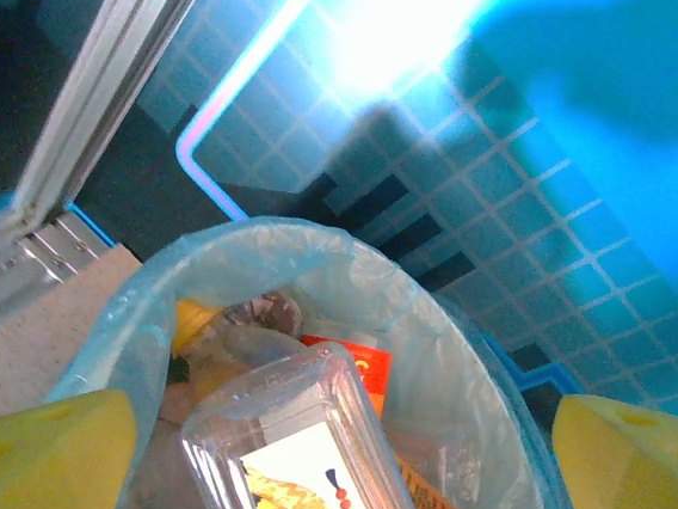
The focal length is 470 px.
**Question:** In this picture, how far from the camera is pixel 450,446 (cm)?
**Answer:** about 28.0 cm

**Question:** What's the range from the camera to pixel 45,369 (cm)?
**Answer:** about 39.9 cm

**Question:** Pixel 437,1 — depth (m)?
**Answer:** about 0.297 m

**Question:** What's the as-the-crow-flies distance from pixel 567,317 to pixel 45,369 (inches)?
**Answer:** about 17.6 in

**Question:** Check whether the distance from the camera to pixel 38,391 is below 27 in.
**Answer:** yes

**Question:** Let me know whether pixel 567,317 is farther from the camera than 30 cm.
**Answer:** yes

